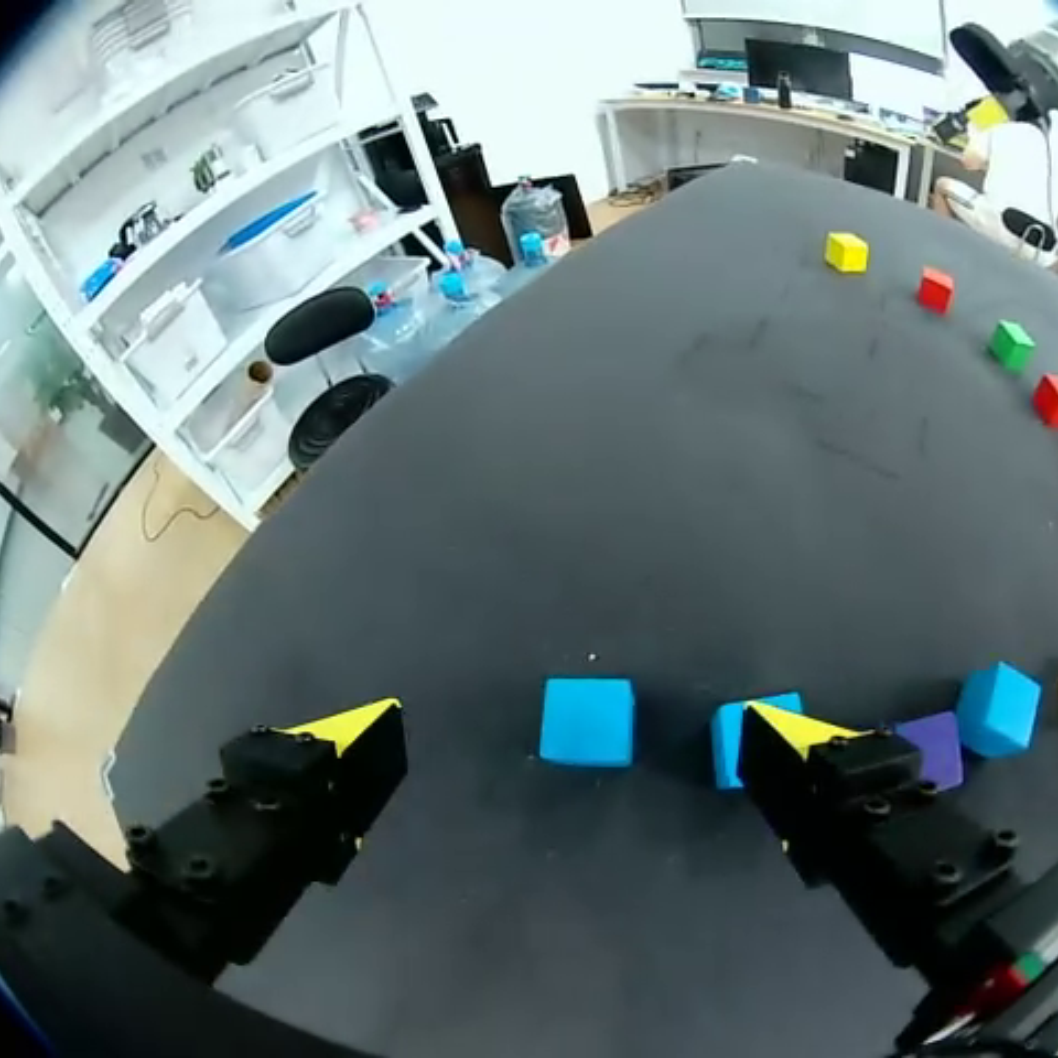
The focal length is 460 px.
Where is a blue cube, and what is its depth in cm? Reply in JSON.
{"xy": [585, 728], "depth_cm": 15.0}
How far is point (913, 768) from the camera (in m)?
0.060
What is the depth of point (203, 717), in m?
0.203
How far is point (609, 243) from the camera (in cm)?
40.7
